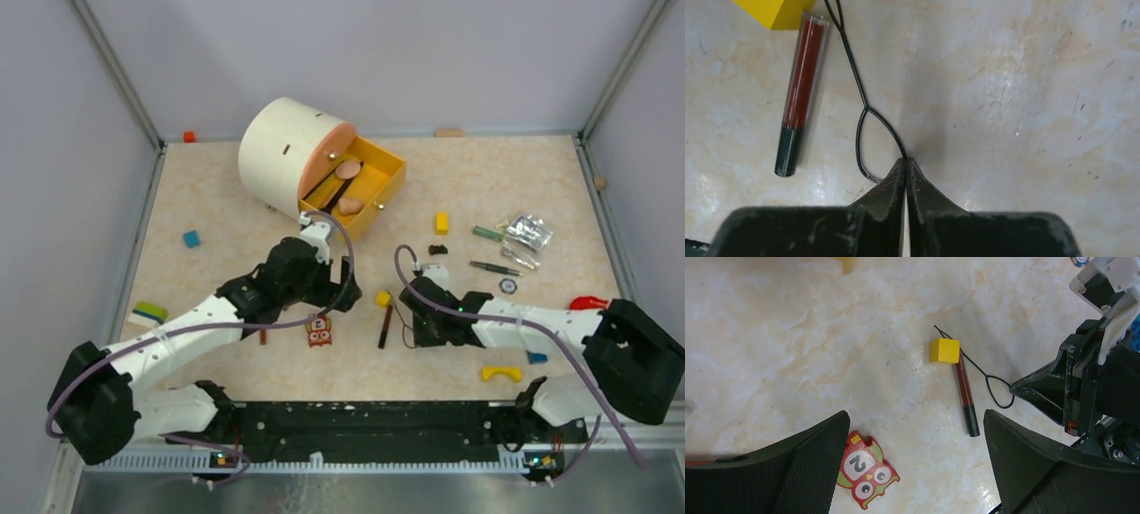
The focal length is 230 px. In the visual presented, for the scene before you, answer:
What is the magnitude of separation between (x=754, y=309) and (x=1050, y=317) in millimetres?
368

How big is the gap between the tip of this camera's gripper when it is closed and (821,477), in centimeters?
6.5

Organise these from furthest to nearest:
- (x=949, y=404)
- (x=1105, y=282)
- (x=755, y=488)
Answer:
(x=949, y=404)
(x=1105, y=282)
(x=755, y=488)

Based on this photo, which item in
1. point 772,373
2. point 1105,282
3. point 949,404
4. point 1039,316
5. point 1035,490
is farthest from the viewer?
point 1039,316

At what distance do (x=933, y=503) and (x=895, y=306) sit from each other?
235 mm

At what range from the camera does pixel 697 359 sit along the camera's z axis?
20.4cm

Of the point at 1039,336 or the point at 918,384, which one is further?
the point at 1039,336

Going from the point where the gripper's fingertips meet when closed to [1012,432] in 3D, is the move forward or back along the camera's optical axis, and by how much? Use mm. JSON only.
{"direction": "back", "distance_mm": 45}

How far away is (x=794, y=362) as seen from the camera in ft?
0.750

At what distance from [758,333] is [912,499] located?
239mm

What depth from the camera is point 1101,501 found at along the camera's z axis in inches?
2.21

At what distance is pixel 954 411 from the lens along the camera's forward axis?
0.284 meters

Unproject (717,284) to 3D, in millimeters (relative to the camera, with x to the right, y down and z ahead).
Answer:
(-181, -92, 209)

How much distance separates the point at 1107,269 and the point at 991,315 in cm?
15.1

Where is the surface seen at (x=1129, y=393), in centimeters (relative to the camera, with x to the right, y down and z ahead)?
(16.9, 0.6, 18.2)

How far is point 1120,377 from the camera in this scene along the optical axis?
18.7 cm

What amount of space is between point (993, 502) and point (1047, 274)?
327 mm

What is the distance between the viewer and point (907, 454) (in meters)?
0.265

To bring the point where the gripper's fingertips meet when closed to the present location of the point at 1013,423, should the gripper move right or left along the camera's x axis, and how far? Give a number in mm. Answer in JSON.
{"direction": "right", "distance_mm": 48}

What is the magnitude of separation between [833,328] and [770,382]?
0.263 feet

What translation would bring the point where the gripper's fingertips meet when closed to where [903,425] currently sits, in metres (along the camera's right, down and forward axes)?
(-0.015, 0.026, 0.115)

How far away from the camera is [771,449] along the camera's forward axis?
0.087m

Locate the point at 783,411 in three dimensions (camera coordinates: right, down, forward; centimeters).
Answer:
(-13.0, 2.6, 22.6)

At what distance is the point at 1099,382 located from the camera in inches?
7.39

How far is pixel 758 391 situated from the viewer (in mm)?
219

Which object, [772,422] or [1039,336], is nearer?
[772,422]

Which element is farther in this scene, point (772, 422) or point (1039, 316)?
point (1039, 316)
